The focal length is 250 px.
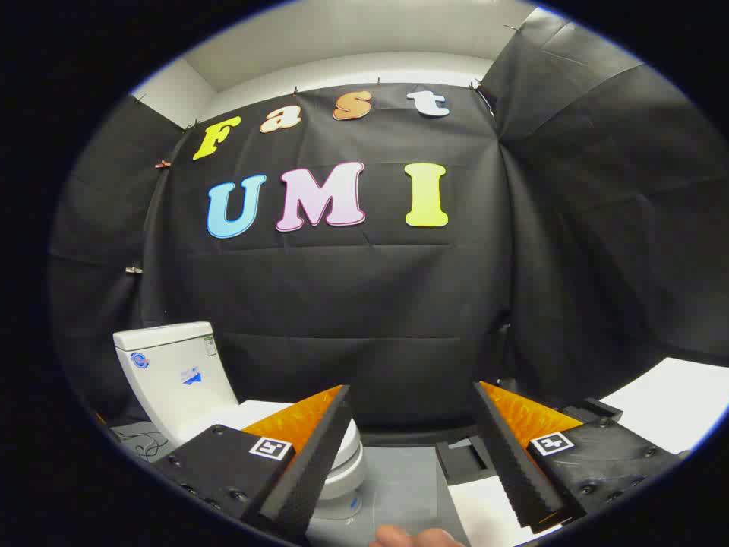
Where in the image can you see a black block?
(462, 460)

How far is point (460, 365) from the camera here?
84.3 centimetres

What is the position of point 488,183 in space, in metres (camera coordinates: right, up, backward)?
(0.508, 0.452, -0.903)

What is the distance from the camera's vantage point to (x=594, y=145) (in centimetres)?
38.5

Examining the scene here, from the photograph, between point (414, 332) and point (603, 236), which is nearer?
point (603, 236)

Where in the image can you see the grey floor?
(398, 485)

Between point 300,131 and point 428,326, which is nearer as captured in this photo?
point 428,326

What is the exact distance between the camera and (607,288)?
466 millimetres

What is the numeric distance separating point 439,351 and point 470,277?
13.45 inches

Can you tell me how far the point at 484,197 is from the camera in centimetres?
89.8

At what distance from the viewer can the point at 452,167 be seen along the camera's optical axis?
3.075ft

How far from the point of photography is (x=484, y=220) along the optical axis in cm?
88.8

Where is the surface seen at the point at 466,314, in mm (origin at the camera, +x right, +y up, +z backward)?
(376, -174, -859)

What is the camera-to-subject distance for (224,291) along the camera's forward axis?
0.977 m

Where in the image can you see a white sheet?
(485, 513)

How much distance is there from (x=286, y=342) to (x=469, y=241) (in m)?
0.843

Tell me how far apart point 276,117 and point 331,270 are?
1138mm

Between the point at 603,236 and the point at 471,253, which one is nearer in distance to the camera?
the point at 603,236

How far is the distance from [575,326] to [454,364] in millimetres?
480

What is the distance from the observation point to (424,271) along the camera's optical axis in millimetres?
891

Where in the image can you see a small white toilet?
(182, 376)

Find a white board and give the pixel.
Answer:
[679,410]
